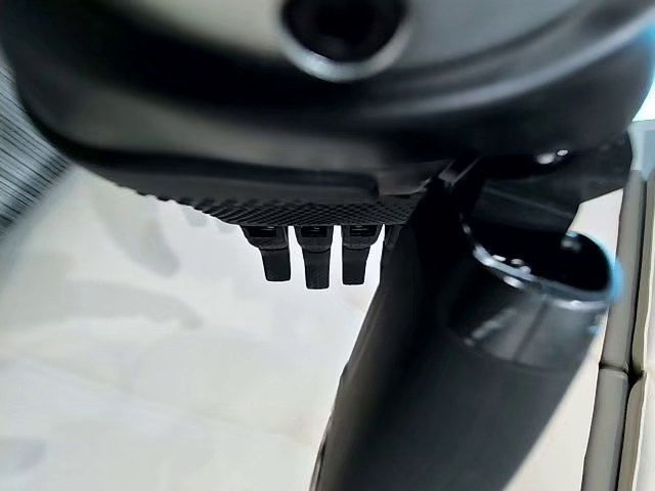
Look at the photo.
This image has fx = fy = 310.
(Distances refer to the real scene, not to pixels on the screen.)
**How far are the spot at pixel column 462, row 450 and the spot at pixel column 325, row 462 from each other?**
4.6 cm

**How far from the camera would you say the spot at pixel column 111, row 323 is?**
24.6 cm

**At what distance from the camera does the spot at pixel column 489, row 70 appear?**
4.5 cm

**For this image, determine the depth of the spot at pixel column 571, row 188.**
5.8 cm

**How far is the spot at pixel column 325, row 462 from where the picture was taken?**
9.6 cm

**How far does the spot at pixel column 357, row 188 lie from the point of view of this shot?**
6.7 cm

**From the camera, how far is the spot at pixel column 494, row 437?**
6.6 cm

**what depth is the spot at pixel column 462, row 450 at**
6.9 cm

